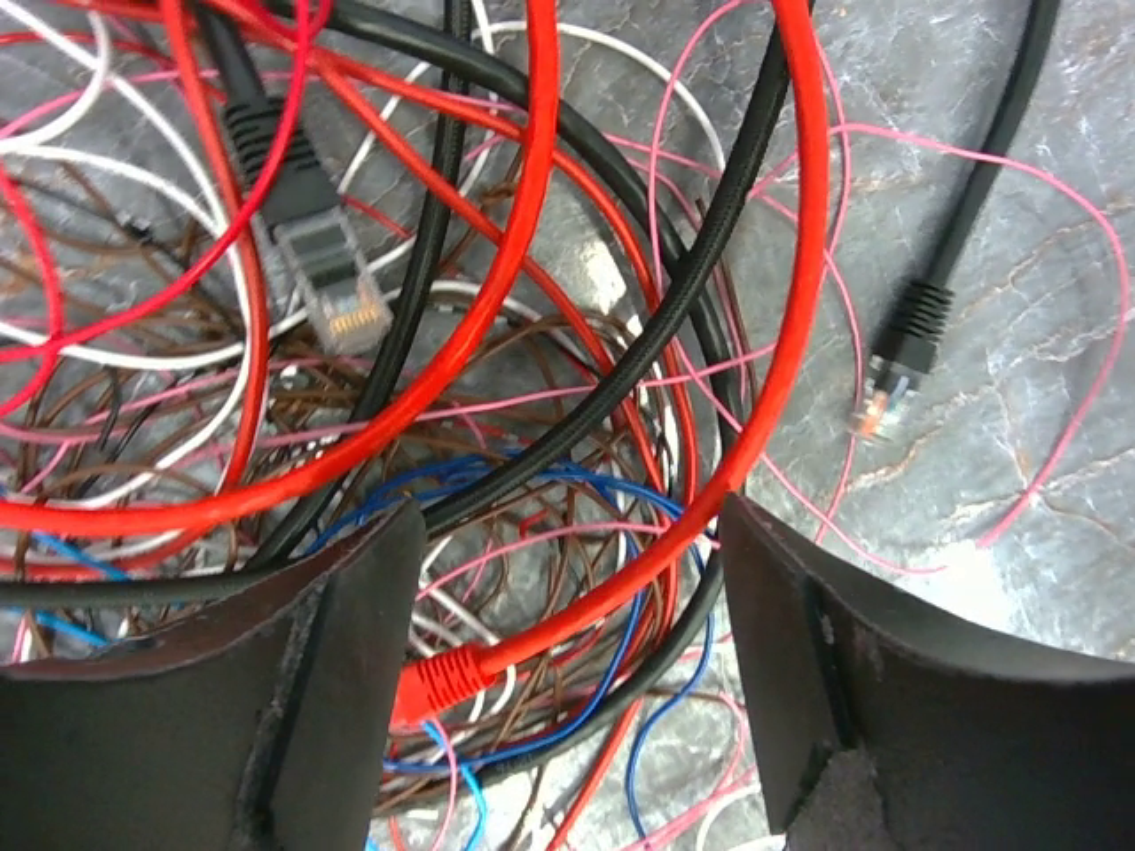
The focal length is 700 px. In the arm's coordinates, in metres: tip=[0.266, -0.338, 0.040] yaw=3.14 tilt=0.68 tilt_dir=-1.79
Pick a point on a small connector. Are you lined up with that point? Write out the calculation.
Small connector: pixel (905, 353)
Where the gripper would land, going straight down: (557, 489)
Offset right in the image ~ 0.093 m
Offset up in the image ~ 0.029 m
Image right, in the arm's axes = (cos(yaw), sin(yaw)) = (cos(3.14), sin(3.14)) = (-1.000, 0.002)
Image up, in the arm's axes = (-sin(yaw), cos(yaw)) = (-0.002, -1.000)
Move = offset right * image right + offset up * image up = 0.093 * (-1.000, 0.002) + 0.029 * (-0.002, -1.000) = (-0.093, -0.029) m
Goal = tip + move = (0.266, -0.338) + (-0.093, -0.029) = (0.173, -0.367) m
Length of the move = sqrt((-0.093)**2 + (-0.029)**2) = 0.097 m
Lined up (within 0.02 m)? 0.097 >= 0.02, so no
